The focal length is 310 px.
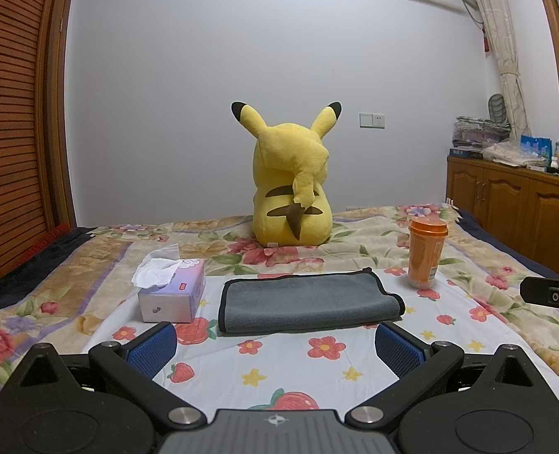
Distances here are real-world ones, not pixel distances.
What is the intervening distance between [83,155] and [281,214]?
5.203 ft

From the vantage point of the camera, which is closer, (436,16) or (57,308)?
(57,308)

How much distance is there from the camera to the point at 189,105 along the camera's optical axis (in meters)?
1.686

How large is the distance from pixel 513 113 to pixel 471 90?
1.498 ft

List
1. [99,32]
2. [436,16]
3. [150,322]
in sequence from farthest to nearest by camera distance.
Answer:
[436,16] > [99,32] > [150,322]

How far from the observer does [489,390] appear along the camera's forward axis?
0.183 feet

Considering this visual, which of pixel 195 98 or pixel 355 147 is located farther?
pixel 355 147

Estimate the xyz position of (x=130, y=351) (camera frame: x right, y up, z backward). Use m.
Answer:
(-0.052, -0.042, -0.092)

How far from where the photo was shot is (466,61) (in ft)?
5.663

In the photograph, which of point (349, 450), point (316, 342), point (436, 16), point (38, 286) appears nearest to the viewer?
point (349, 450)

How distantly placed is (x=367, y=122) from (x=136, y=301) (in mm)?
1732

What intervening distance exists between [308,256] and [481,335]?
1.588 ft

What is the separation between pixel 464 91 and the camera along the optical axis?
1.791m

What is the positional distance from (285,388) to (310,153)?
0.622 metres

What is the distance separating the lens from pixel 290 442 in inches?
1.93

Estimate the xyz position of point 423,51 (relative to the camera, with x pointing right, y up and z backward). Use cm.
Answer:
(97.8, 122.9, -170.8)

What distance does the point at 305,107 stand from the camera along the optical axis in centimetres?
176.7

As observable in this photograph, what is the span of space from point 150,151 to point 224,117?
19.38 inches

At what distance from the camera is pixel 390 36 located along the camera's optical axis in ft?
5.484

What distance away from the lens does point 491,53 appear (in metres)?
1.596

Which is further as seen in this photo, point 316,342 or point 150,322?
point 150,322

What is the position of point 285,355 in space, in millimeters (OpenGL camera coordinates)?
(9, -174, -393)

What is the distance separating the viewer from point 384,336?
0.394ft
